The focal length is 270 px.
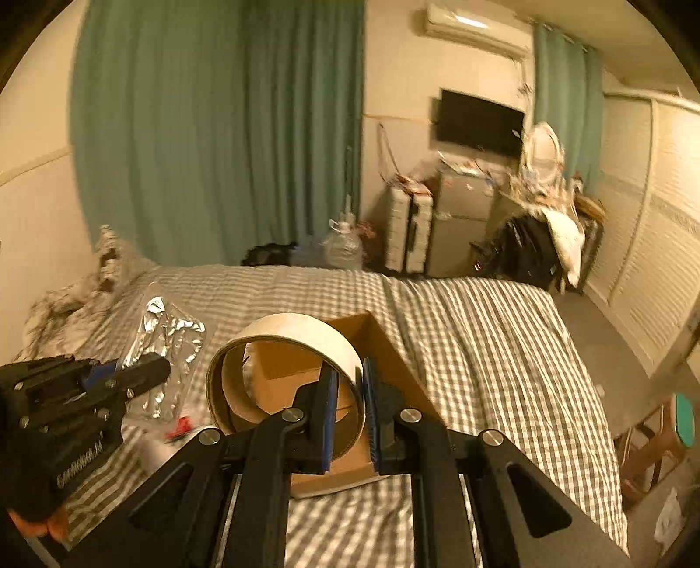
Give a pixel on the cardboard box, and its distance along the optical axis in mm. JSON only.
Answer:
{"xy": [385, 362], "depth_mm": 381}

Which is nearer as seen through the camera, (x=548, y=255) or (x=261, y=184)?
(x=548, y=255)

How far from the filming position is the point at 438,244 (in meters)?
1.79

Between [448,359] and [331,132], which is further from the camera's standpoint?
[331,132]

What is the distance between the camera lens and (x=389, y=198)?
175.4cm

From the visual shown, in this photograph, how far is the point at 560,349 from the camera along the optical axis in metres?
0.43

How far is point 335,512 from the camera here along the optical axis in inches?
9.60

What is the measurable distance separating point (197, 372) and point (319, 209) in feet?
6.36

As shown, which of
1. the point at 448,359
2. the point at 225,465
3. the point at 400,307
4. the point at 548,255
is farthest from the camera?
the point at 548,255

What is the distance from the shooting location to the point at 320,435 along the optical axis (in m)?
0.07

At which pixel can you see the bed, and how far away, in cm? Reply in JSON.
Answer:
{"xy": [481, 328], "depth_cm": 51.1}

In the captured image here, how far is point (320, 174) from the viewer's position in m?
2.02

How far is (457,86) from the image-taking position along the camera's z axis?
1466mm

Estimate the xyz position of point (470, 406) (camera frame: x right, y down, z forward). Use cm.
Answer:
(19.1, 17.9, 37.2)

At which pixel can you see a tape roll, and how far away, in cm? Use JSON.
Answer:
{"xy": [287, 375], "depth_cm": 42.3}

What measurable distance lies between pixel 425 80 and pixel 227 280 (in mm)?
1976

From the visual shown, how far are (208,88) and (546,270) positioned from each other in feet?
6.82

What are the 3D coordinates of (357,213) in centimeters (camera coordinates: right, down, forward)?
(6.2, -65.8, 214.5)

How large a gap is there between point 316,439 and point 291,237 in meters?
2.34

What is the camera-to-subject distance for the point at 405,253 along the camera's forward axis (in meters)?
1.84
